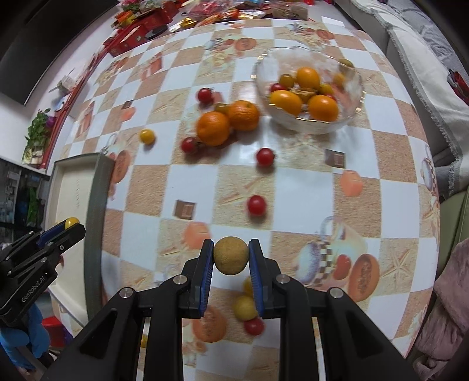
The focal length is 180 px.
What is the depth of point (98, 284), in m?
0.200
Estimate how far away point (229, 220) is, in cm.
18.3
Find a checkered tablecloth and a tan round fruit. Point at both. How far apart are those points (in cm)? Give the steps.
Checkered tablecloth: pixel (308, 187), depth ≈ 17.1 cm
Tan round fruit: pixel (231, 256), depth ≈ 10.5 cm
Offset in the image plane ≈ 9.1 cm
Depth offset = 17.1 - 10.5 = 6.6 cm
Distance = sqrt(offset in the image plane^2 + depth offset^2) = sqrt(9.1^2 + 6.6^2) = 11.2 cm
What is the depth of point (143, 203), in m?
0.210
